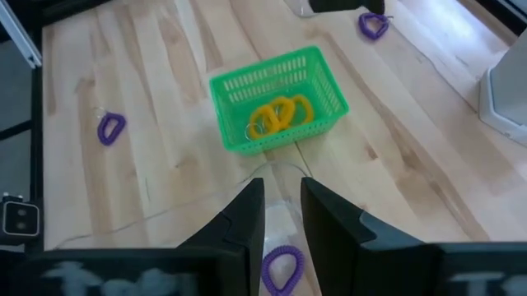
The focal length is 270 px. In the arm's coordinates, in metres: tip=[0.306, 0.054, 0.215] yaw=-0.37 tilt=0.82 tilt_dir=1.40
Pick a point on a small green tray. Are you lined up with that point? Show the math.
Small green tray: pixel (239, 86)
Spot straight below the gripper: (310, 244)
Offset right in the picture ~ -0.083 m
Offset up in the picture ~ 0.206 m
Picture right, in the arm's axes = (cos(yaw), sin(yaw)) = (cos(-0.37), sin(-0.37)) = (0.932, -0.362)
Picture up, in the arm's axes = (-sin(yaw), cos(yaw)) = (0.362, 0.932)
Move = offset right * picture right + offset up * picture up = -0.083 * (0.932, -0.362) + 0.206 * (0.362, 0.932) = (-0.003, 0.222) m
Target = tip + move = (0.306, 0.054) + (-0.003, 0.222) = (0.303, 0.276) m
Length of the move = sqrt((-0.003)**2 + 0.222**2) = 0.222 m
Lined up (within 0.02 m)? 0.222 >= 0.02, so no
